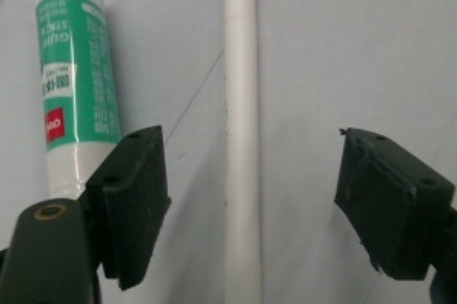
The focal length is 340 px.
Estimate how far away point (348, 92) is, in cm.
13.0
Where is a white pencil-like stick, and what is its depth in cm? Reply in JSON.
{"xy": [243, 287], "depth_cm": 11.2}
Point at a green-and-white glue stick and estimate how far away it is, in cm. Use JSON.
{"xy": [77, 83], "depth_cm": 11.2}
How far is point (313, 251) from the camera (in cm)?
11.9
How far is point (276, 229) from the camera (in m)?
0.12
